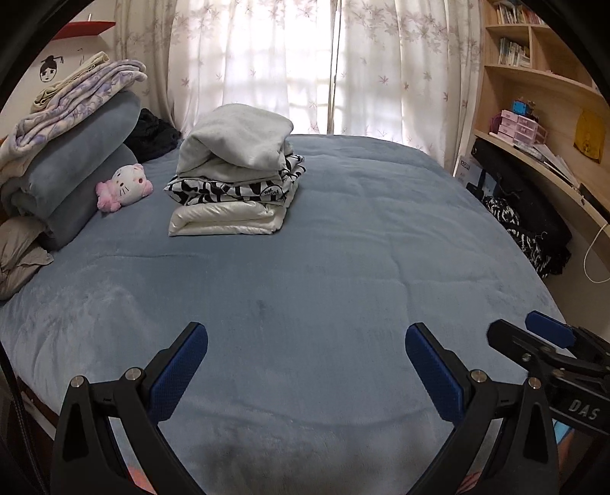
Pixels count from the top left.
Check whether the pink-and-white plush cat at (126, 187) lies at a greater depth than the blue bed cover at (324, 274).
yes
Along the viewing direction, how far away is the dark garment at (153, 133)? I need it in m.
about 1.006 meters
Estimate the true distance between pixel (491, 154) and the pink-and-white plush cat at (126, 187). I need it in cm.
about 166.9 centimeters
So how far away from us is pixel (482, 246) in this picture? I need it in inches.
about 20.6 inches
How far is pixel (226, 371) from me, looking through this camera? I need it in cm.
about 28.9 centimeters
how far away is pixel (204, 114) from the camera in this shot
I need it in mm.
about 1162 millimeters
